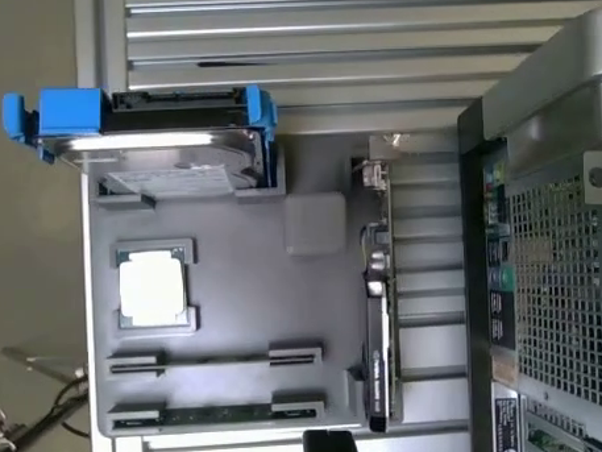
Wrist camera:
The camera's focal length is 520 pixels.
Q: Say the depth of the processor chip at (153, 289).
A: 13.9 inches
Q: Compared with the point at (165, 139), is the ram at (216, 411) farther from the camera? Yes or no?
A: Yes
Q: Could you tell me how far apart the grey parts tray at (315, 223) and the blue caddy at (150, 129) really are?
A: 3.3 inches
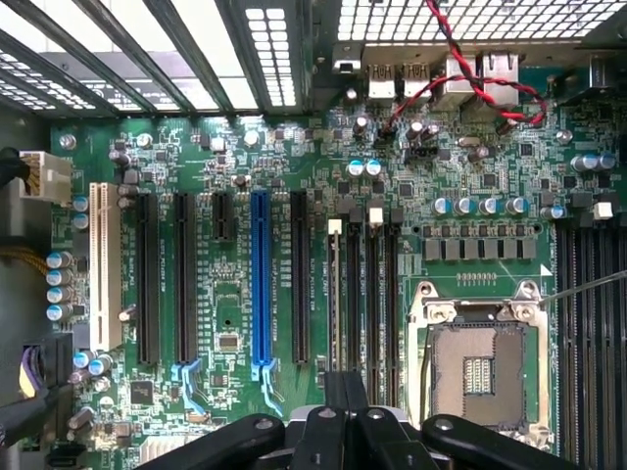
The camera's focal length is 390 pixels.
Q: Say the depth of the open CPU socket at (479, 367).
A: 8.2 inches
Q: Could you tell me how far apart the open CPU socket at (479, 367) and the point at (29, 138) really are?
A: 10.6 inches
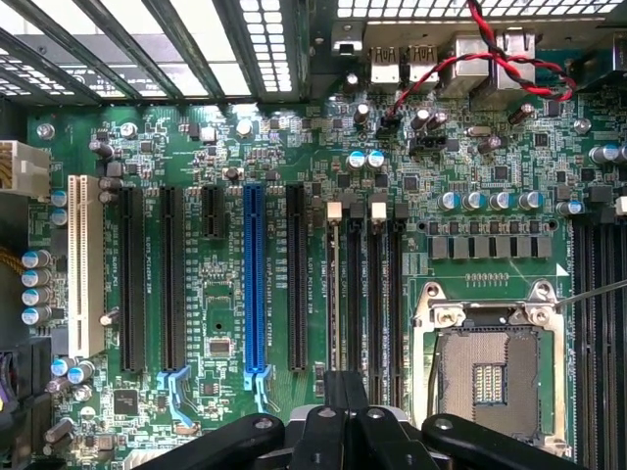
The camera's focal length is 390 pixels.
Q: Say the depth of the ram at (335, 294).
A: 7.5 inches
Q: Could you tell me how far apart the ram at (335, 294) and the point at (45, 32) really are?
A: 6.0 inches
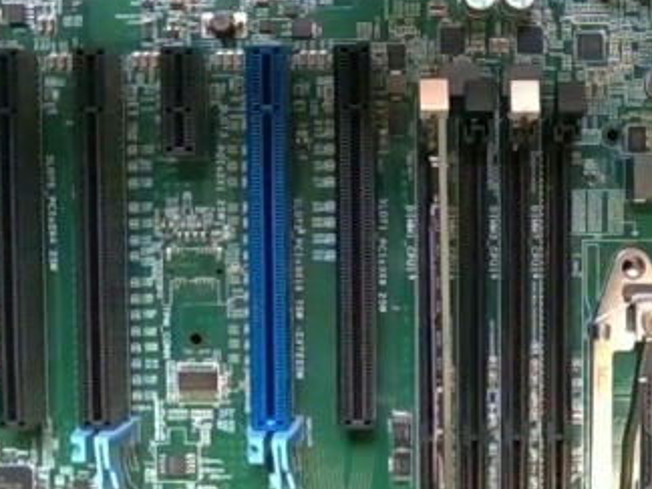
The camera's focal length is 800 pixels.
Q: Say the depth of the point at (29, 9).
A: 7.8 inches
Q: Could you tell me how far apart the point at (55, 413) and the point at (1, 276) really are?
A: 1.4 inches
